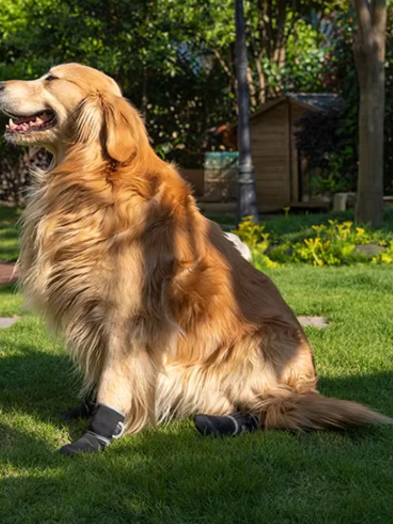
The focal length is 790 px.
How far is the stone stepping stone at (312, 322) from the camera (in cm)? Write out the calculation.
Edges: (299, 321), (327, 322)
Real size ~ 20.9 cm
Apparent size = sqrt((327 - 299)**2 + (322 - 321)**2) = 28 px
Distance from the camera = focal length * real size / apparent size = 790 * 20.9 / 28 = 589.7 cm
